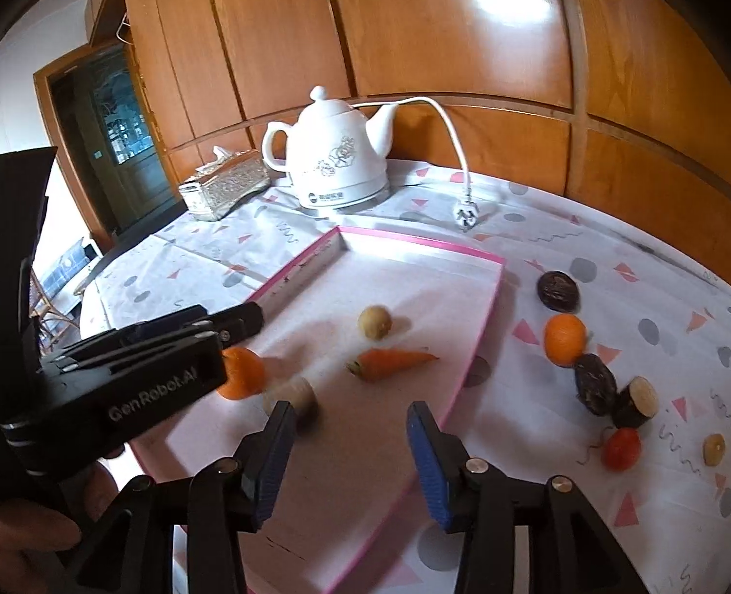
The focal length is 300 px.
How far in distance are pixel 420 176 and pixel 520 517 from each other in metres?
0.476

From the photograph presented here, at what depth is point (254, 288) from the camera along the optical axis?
0.322 metres

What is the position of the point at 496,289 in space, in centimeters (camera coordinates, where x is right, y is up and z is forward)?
(10.1, 0.7, 21.7)

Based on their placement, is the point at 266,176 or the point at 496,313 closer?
the point at 496,313

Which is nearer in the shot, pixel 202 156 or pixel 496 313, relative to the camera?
pixel 496 313

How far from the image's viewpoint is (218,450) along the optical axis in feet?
0.565

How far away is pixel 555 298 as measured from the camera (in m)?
0.229

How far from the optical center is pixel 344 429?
7.00 inches

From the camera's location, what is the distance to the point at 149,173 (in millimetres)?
3040

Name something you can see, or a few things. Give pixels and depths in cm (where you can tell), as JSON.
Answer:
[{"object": "red fruit", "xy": [622, 448]}, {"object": "dark round fruit", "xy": [558, 292], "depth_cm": 22.9}, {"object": "small tan fruit", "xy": [714, 448]}]

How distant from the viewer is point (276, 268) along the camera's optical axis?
13.58 inches

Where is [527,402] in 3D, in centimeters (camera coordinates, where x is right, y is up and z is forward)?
(11.2, -6.9, 17.5)

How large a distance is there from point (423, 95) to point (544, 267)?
337 millimetres

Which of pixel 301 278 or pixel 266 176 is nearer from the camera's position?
pixel 301 278

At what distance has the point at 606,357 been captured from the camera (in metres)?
0.192

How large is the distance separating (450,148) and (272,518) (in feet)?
1.706

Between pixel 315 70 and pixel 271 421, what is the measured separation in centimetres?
63.0

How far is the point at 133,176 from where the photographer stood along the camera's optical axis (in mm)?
2885
